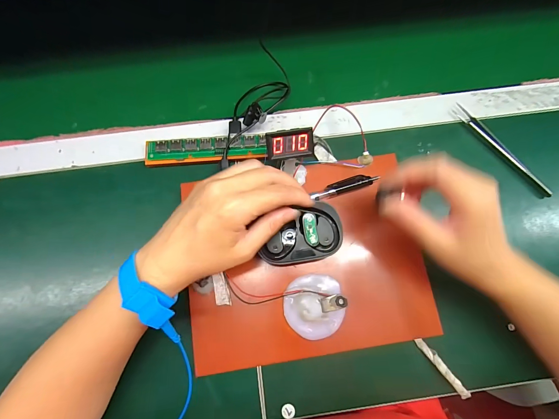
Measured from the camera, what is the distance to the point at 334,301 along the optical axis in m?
0.280

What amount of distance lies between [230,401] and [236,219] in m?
0.202

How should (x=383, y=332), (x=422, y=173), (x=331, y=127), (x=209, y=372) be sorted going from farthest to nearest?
(x=331, y=127) → (x=383, y=332) → (x=209, y=372) → (x=422, y=173)

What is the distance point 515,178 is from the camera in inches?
13.39

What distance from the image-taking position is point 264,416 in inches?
11.18

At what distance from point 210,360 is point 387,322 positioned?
0.191 meters

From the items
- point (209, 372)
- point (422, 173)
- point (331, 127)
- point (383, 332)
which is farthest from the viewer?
point (331, 127)

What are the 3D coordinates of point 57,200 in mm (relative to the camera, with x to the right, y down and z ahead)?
(-261, -11, 336)

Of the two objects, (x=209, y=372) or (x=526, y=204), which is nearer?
(x=209, y=372)

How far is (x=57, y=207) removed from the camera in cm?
33.4

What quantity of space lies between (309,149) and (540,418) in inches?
26.10

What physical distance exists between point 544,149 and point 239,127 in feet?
1.310

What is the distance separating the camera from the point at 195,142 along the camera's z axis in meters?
0.333

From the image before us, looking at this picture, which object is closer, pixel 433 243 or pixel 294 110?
pixel 433 243

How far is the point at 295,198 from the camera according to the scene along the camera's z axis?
23.6cm

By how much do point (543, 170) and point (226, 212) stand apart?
0.417m

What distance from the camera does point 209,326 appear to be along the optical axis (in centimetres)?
29.3

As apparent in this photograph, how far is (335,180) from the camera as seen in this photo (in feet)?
1.060

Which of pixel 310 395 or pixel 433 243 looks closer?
pixel 433 243

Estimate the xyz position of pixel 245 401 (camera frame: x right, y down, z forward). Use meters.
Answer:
(-0.035, 0.194, 0.289)

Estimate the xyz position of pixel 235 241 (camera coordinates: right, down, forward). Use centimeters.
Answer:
(-3.6, 2.6, 23.2)

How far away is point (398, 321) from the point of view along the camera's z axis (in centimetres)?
30.6

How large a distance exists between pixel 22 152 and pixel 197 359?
1.067 ft
